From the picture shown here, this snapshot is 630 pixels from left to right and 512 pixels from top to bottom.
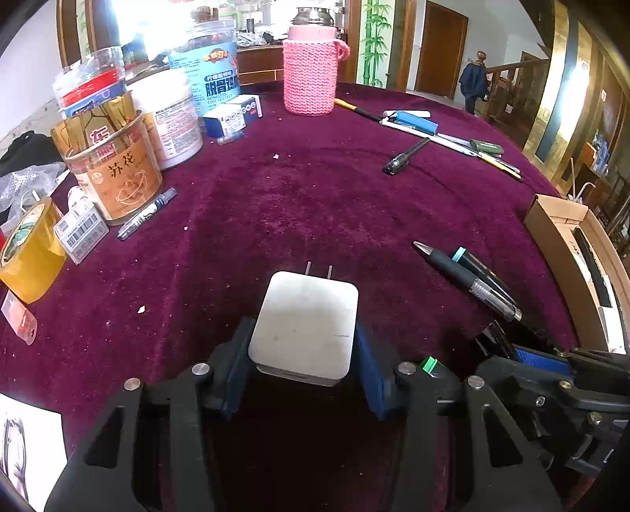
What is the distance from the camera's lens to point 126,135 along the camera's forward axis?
13.6cm

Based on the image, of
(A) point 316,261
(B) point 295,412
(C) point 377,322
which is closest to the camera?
(B) point 295,412

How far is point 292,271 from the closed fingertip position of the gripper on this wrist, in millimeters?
33

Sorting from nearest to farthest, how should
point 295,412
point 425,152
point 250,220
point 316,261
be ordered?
point 295,412
point 316,261
point 250,220
point 425,152

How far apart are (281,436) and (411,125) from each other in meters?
0.391

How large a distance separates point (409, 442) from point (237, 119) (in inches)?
13.05

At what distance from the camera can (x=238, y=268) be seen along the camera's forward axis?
0.491ft

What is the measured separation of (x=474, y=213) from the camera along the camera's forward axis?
0.191m

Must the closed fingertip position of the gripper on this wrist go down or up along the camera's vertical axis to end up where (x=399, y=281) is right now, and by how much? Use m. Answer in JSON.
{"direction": "up", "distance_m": 0.021}

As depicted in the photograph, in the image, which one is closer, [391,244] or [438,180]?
[391,244]

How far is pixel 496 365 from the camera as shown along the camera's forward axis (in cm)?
7.5

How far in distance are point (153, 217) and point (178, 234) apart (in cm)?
4.0

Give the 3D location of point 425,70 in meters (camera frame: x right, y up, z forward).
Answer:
(2.274, 3.468, 3.023)

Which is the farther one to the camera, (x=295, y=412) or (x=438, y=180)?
(x=438, y=180)

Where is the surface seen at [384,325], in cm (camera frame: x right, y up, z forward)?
(4.6, -3.8, 12.8)

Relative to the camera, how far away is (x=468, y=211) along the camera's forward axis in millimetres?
192

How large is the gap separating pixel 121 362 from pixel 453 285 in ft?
0.721

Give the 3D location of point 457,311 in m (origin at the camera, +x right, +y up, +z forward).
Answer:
(0.100, -0.034, 0.131)

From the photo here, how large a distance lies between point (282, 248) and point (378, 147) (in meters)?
0.187

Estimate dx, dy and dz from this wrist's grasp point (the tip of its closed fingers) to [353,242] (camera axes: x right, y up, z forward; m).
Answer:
(0.035, 0.046, 0.033)

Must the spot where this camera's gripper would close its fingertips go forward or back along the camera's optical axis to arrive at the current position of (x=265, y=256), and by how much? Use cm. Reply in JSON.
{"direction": "forward", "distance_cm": 2.6}

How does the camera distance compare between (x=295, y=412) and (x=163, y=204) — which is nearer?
(x=295, y=412)

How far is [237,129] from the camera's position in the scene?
27.3 cm

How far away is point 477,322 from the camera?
0.411 ft

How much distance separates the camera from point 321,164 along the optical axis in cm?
22.4

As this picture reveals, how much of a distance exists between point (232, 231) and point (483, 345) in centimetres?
17.5

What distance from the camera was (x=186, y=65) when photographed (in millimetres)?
204
